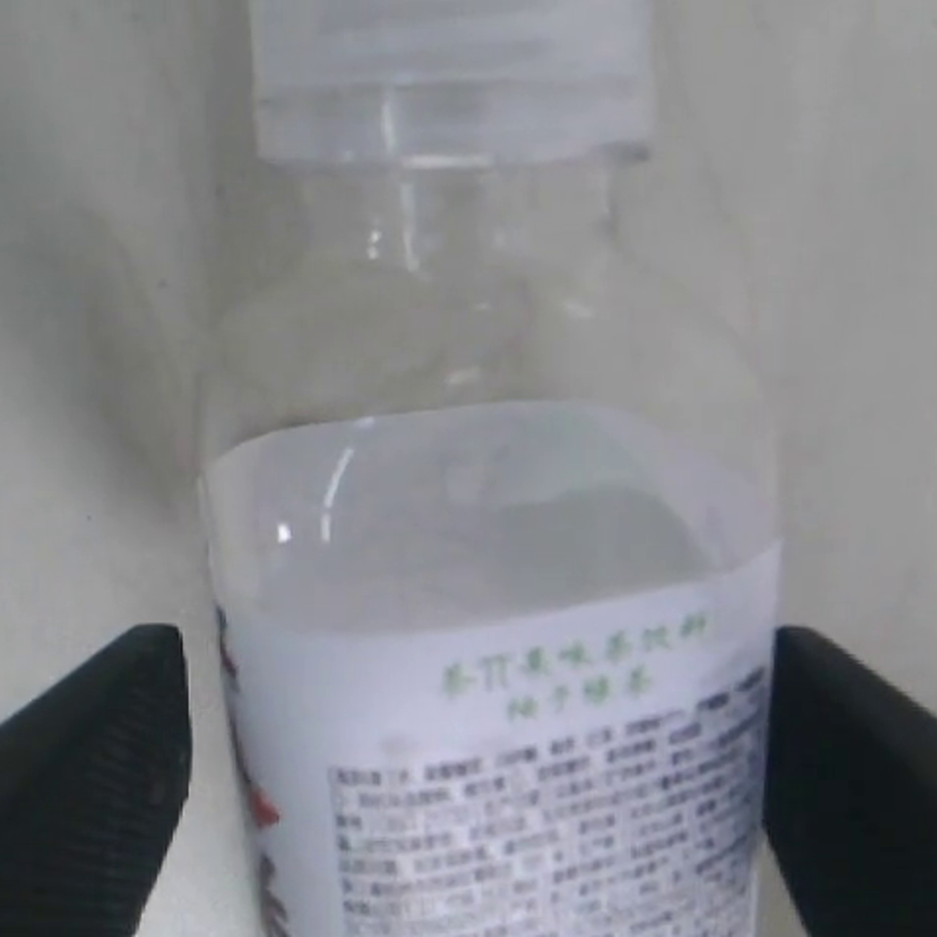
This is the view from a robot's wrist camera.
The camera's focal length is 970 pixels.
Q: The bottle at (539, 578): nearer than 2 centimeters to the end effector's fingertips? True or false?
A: false
